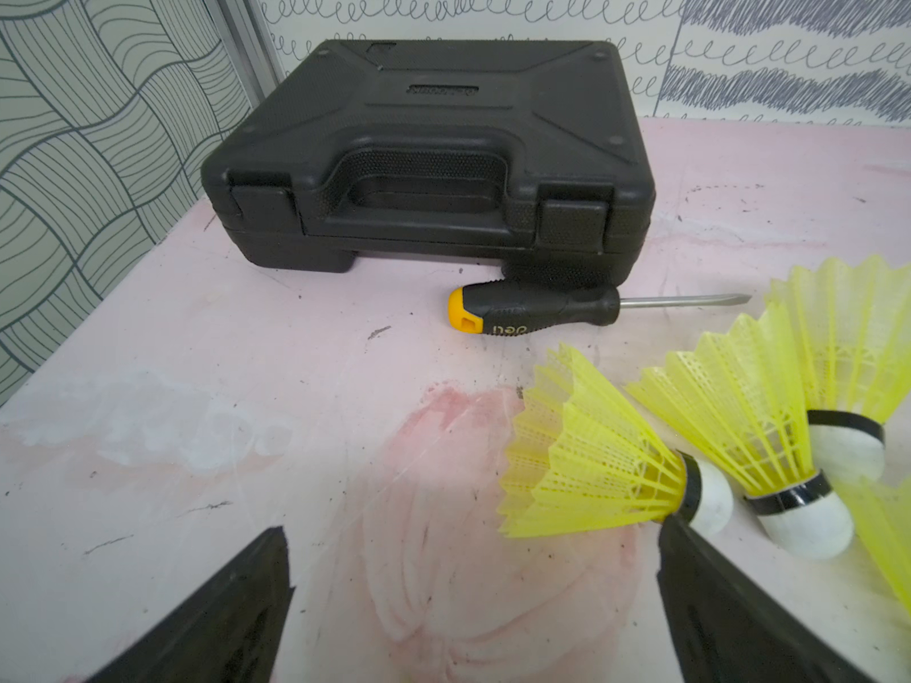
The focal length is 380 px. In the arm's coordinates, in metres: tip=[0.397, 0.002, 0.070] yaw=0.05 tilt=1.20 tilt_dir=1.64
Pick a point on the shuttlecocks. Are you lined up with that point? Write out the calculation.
Shuttlecocks: at (587, 467)
Where the gripper would land if lowered straight down: (481, 593)
Gap right in the image: about 0.033 m
Gap up in the image: about 0.022 m
Image right, in the arm's axes = (cos(yaw), sin(yaw)) = (cos(0.05), sin(0.05)) = (0.999, 0.050)
Image up, in the arm's axes = (-sin(yaw), cos(yaw)) = (-0.050, 0.999)
Move = gap right * image right + gap up * image up = 0.033 * (0.999, 0.050) + 0.022 * (-0.050, 0.999) = (0.032, 0.024) m
Target = tip + move = (0.397, 0.002) + (0.032, 0.024) = (0.429, 0.026) m
Distance to move = sqrt(0.032^2 + 0.024^2) = 0.040 m
Lined up (within 0.02 m)? 0.040 >= 0.02, so no
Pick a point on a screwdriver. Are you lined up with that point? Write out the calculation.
Screwdriver: at (529, 307)
Where the gripper would land if lowered straight down: (481, 593)
Gap right in the image: about 0.025 m
Gap up in the image: about 0.108 m
Image right, in the arm's axes = (cos(yaw), sin(yaw)) = (cos(0.05), sin(0.05)) = (0.999, 0.050)
Image up, in the arm's axes = (-sin(yaw), cos(yaw)) = (-0.050, 0.999)
Move = gap right * image right + gap up * image up = 0.025 * (0.999, 0.050) + 0.108 * (-0.050, 0.999) = (0.020, 0.109) m
Target = tip + move = (0.397, 0.002) + (0.020, 0.109) = (0.417, 0.111) m
Distance to move = sqrt(0.020^2 + 0.109^2) = 0.111 m
Lined up (within 0.02 m)? 0.111 >= 0.02, so no
